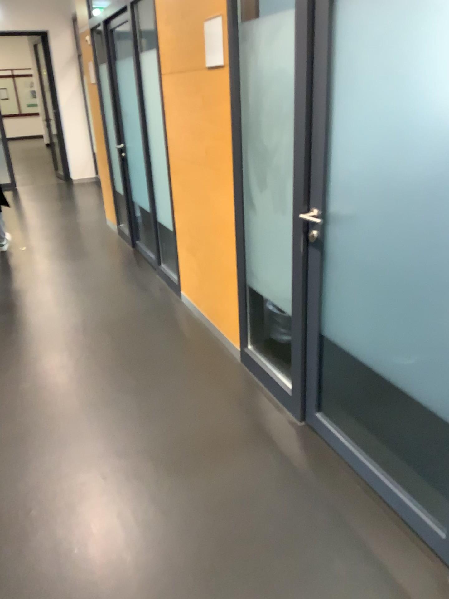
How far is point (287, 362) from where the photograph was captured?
2.55 metres

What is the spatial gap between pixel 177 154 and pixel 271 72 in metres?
1.23

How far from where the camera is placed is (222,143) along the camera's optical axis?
260 centimetres

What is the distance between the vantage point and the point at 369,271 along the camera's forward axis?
1723mm

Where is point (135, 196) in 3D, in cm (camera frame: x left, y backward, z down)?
(85, -477, -93)

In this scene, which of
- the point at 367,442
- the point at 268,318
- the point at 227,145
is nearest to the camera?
the point at 367,442

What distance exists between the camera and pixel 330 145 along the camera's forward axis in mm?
1804

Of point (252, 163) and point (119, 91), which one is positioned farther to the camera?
point (119, 91)

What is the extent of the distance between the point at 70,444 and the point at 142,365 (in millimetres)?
719

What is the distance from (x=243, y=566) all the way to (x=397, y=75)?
1617 millimetres

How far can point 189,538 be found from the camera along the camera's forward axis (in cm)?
176

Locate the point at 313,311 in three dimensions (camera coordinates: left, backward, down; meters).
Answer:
(-0.38, -2.11, 0.08)

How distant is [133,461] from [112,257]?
9.63ft

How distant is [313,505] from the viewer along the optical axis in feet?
6.12

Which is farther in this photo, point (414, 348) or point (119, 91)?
point (119, 91)

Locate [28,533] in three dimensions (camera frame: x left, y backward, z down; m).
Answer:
(0.72, -1.82, 0.89)

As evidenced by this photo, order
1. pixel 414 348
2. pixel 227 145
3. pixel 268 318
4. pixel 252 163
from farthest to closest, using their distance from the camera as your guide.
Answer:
pixel 268 318, pixel 227 145, pixel 252 163, pixel 414 348

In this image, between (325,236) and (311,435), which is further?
(311,435)

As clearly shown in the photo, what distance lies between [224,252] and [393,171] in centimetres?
137

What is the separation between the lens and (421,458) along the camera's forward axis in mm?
2072

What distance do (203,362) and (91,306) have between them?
4.08 feet

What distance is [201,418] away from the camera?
240cm

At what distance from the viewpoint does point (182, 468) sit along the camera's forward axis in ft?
6.86
